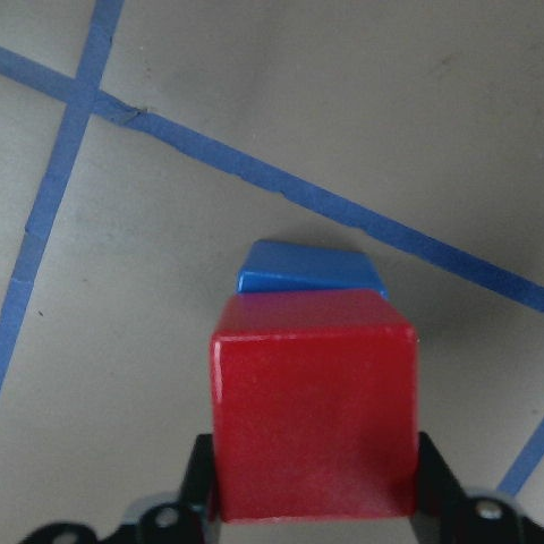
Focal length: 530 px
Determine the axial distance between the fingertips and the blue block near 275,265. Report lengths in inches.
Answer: 1.1 inches.
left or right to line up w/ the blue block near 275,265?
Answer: From what I can see, left.
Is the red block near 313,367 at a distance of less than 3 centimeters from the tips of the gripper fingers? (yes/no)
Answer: No
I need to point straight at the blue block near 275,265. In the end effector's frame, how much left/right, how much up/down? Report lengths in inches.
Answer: It's 0.4 inches to the left and 2.2 inches up in the gripper's frame.
